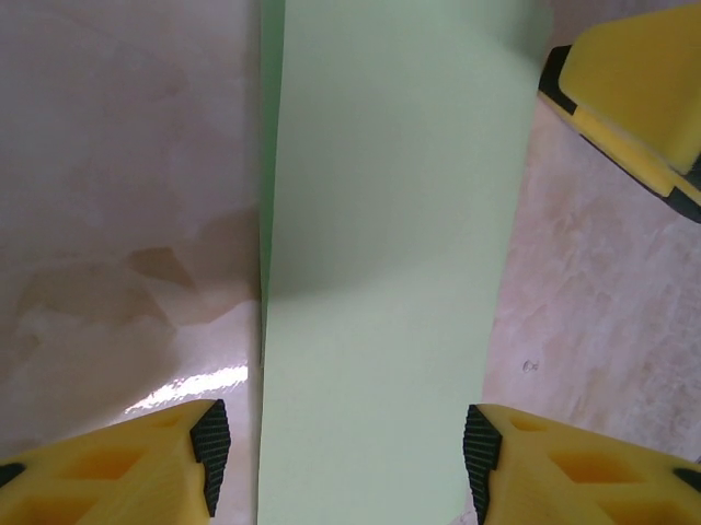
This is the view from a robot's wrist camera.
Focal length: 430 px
camera to the paper near (383, 273) distance pls -> 137 millimetres
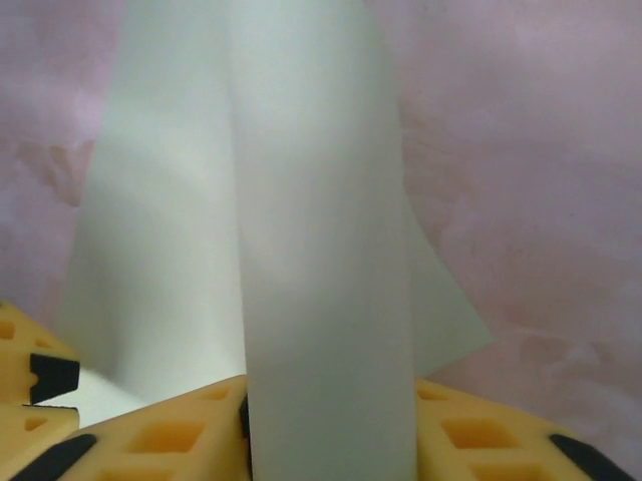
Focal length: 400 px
camera to the paper near (321, 251) distance pls -> 64 millimetres
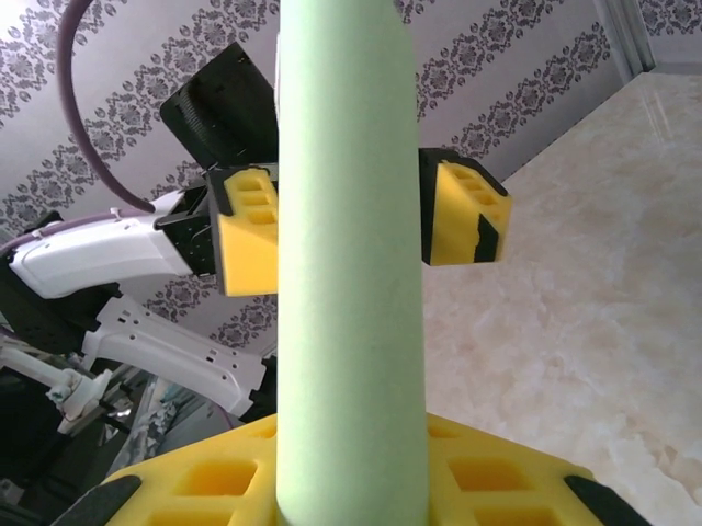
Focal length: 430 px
camera to the spot at (48, 382) distance pls -> 543 millimetres
